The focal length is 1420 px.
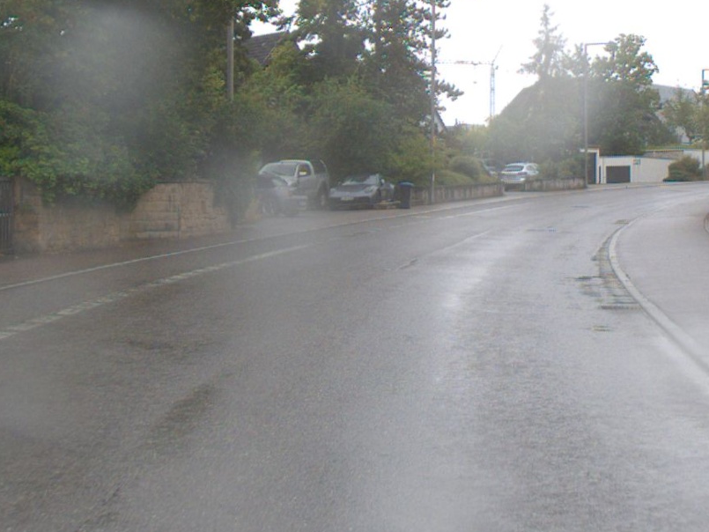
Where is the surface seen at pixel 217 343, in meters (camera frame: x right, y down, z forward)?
(-1.17, 0.63, 12.35)

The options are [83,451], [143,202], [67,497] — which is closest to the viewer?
[67,497]

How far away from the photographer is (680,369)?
11309 mm

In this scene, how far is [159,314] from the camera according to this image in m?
14.8

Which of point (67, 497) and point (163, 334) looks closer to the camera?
point (67, 497)

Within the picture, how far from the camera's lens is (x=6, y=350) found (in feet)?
39.2

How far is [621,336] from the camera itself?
13493mm

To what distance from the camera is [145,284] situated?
60.5 feet

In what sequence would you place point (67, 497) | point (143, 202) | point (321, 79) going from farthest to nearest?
point (321, 79)
point (143, 202)
point (67, 497)

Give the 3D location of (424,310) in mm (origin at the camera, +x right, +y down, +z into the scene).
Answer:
(778, 467, 15673)

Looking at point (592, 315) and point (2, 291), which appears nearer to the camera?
point (592, 315)

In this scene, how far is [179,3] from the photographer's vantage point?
3143cm

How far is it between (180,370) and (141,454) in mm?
3308

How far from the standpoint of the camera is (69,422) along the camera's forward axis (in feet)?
28.4

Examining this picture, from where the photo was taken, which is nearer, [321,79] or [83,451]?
[83,451]

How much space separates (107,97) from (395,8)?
124 ft

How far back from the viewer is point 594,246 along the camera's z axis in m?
30.1

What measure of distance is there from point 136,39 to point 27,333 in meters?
14.8

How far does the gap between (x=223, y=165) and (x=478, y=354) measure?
69.4 feet

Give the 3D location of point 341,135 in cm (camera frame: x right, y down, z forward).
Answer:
(-55, -506, 5779)

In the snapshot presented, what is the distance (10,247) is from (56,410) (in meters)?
14.6

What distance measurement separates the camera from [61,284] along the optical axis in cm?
1829

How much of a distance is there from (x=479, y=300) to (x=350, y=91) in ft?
132
